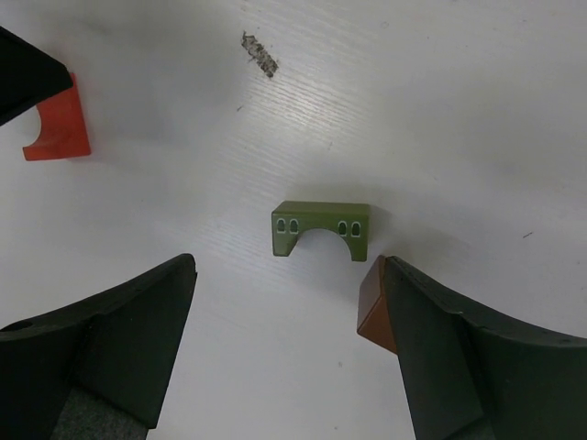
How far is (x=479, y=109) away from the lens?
213 millimetres

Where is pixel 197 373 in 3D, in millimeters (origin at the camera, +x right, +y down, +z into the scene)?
(-89, 134, 307)

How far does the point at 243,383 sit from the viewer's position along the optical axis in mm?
300

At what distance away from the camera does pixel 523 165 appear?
217 mm

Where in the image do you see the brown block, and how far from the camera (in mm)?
[371, 307], 198 mm

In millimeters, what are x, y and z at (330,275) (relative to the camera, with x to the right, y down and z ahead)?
(21, 42, 259)

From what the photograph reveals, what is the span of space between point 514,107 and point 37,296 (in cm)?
40.1

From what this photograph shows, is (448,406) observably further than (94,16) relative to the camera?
No

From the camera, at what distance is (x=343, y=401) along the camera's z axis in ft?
0.938

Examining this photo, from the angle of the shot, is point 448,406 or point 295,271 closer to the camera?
point 448,406

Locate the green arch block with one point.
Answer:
(320, 228)

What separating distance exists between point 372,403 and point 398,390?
0.024m

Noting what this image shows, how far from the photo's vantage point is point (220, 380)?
0.998ft

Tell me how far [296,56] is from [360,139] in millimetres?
66

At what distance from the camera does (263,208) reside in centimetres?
25.5

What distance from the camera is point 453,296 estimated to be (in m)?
0.099

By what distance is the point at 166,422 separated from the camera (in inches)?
12.97

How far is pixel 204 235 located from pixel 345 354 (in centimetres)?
14.0

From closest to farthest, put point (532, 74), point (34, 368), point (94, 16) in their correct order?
point (34, 368), point (532, 74), point (94, 16)
